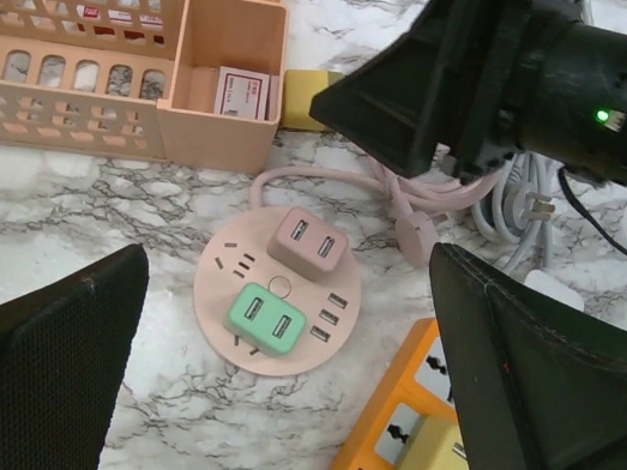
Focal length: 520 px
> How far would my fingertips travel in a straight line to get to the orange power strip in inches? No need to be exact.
9in
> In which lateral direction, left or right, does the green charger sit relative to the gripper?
left
